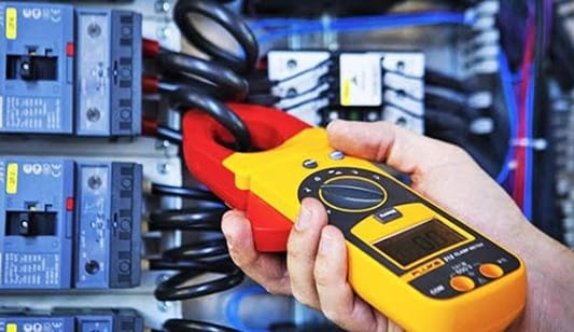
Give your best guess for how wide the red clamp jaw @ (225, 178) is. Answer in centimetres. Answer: 8.2 centimetres
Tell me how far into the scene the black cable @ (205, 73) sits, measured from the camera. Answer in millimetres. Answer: 797 millimetres
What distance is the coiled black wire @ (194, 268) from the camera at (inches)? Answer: 31.8 inches
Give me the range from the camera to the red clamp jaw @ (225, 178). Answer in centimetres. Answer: 74.2 centimetres
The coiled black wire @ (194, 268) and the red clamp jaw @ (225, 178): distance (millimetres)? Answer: 96 millimetres
